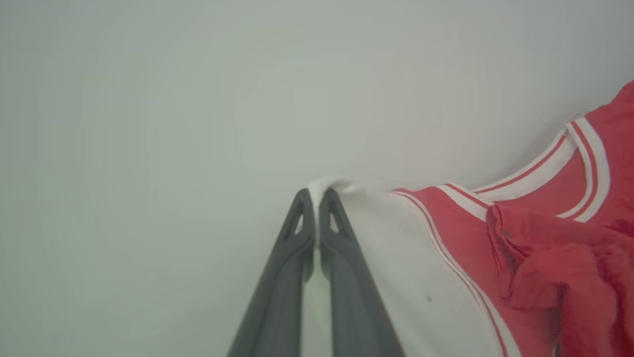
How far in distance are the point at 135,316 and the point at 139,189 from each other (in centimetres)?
11.8

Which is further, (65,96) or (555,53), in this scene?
(555,53)

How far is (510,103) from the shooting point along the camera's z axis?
0.832ft

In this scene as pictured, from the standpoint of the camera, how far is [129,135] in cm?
20.7

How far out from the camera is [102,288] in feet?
0.775

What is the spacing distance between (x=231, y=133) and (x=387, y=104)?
0.428ft

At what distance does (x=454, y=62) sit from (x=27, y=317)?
43.4 centimetres

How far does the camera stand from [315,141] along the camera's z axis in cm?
22.9

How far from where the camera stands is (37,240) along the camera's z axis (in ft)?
0.714

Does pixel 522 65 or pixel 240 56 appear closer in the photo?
pixel 240 56

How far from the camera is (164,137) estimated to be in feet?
0.693

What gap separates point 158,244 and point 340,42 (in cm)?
22.2

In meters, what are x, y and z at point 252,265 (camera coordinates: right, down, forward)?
(-0.056, 0.077, 0.251)

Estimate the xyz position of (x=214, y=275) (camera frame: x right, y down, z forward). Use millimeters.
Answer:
(-89, 85, 248)

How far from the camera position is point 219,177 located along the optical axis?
226 mm

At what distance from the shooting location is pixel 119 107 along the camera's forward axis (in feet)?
0.660
